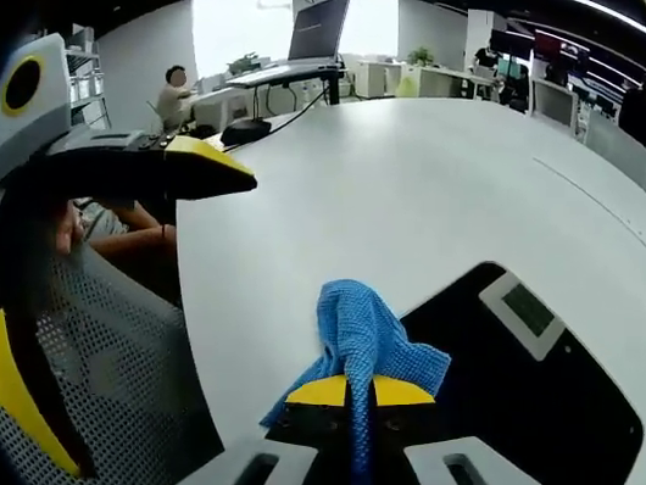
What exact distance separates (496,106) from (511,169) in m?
0.777

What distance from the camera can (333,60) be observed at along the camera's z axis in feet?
1.901

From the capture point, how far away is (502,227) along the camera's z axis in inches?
8.20

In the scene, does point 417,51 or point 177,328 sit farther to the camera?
point 417,51

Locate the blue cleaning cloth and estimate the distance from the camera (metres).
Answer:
(362, 332), 0.112 metres

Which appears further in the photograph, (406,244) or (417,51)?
(417,51)

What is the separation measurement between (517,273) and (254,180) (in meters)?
0.202

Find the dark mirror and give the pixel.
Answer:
(539,391)

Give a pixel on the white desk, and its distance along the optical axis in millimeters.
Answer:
(405, 198), 250 millimeters

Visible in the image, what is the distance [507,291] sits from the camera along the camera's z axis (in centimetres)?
14.9

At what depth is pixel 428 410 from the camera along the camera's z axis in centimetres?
6.6

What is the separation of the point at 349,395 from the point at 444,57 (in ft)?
19.431

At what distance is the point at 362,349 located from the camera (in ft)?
0.344

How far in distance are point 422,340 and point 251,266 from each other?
0.449 ft

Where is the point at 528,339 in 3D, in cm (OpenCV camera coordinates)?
(13.2, 6.1, 11.9)

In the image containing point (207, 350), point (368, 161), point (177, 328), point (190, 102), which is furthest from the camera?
point (190, 102)

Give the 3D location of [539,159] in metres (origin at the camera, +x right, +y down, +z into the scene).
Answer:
(0.418, -0.178, 0.356)

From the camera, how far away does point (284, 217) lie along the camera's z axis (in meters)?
0.243

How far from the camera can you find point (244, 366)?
0.451 feet

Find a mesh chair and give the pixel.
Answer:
(123,382)

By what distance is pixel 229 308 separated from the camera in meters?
0.170
